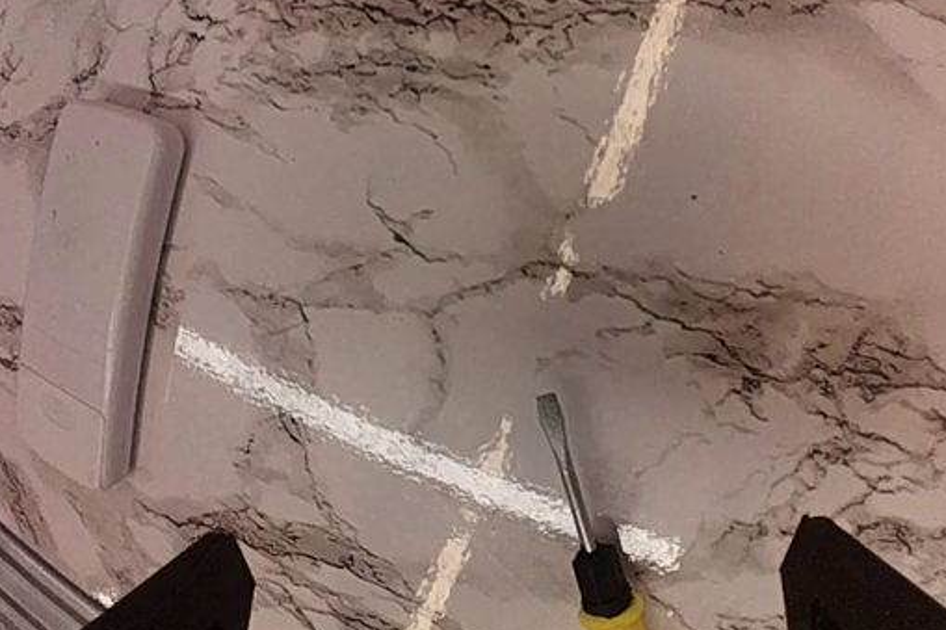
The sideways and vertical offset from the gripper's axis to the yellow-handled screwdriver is 2.8 centimeters right and 7.3 centimeters down.
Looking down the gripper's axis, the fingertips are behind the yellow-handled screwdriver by 3.5 centimeters.
